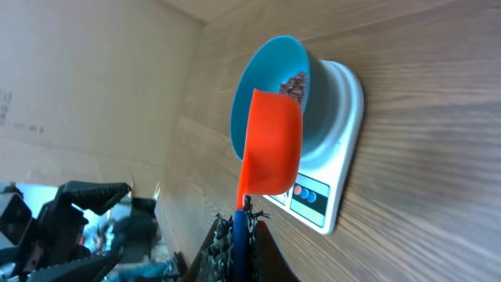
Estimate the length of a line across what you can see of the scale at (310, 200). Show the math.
Physical size ~ 20.1 cm
Edges: (296, 218), (356, 76)
Size in pixels = sqrt((356 - 296)**2 + (218 - 76)**2) = 154 px
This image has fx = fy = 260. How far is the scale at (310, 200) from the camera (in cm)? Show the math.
Depth = focal length * physical size / size in pixels = 260 * 20.1 / 154 = 33.9 cm
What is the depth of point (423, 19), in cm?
27.6
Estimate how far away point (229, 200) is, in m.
0.550
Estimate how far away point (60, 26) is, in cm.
80.5
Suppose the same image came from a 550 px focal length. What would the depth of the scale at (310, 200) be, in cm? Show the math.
Depth = focal length * physical size / size in pixels = 550 * 20.1 / 154 = 71.8 cm
